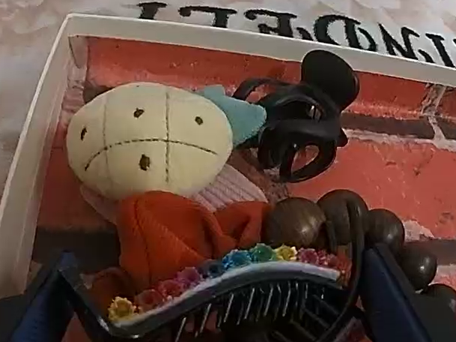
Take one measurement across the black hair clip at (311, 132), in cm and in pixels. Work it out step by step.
Actual size ~ 3.8 cm
Endpoints: (289, 83), (327, 167)
Apparent size = sqrt((327 - 289)**2 + (167 - 83)**2) = 92 px
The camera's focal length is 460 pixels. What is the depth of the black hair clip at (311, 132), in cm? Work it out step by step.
Distance from the camera = focal length * actual size / apparent size = 460 * 3.8 / 92 = 19.0 cm
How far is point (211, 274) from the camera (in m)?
0.104
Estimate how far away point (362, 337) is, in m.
0.105
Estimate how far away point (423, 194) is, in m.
0.208
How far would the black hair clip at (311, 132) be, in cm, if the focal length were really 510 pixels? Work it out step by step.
Distance from the camera = focal length * actual size / apparent size = 510 * 3.8 / 92 = 21.1 cm
